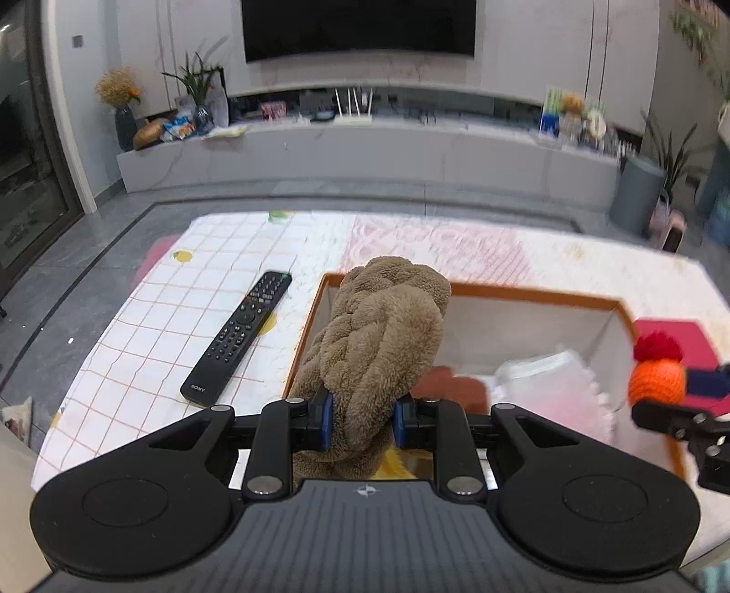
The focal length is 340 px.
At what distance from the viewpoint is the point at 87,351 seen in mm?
914

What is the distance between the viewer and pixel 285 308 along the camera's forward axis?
1.417 feet

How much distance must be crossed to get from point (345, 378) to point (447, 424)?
5.0 centimetres

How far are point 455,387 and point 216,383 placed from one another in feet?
0.79

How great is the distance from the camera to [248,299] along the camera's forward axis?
1.405 ft

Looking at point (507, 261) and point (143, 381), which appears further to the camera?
point (507, 261)

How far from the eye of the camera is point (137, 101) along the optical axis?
5.350ft

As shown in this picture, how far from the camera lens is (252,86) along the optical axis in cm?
161.8

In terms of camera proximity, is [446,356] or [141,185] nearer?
[446,356]

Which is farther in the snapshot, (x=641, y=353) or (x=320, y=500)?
(x=641, y=353)

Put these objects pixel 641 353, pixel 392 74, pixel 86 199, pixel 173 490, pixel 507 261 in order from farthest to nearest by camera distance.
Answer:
pixel 86 199 → pixel 392 74 → pixel 507 261 → pixel 641 353 → pixel 173 490

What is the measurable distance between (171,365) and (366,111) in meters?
1.71

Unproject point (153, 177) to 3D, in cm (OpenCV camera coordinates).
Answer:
(-142.4, -86.5, 184.0)

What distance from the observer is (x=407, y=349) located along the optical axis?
12.5 centimetres

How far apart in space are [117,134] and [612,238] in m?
3.22

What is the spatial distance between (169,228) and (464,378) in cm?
169.5

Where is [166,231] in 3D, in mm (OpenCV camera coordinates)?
(-1003, -380, 1470)

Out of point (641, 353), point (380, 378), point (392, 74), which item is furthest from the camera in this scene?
point (392, 74)

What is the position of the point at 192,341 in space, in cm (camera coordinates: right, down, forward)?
(-22.0, 4.5, 39.2)

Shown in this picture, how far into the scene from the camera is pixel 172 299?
0.45m

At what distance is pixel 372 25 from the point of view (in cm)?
125.5

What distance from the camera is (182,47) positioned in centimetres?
139.8

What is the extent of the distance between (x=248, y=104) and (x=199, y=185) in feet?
1.95
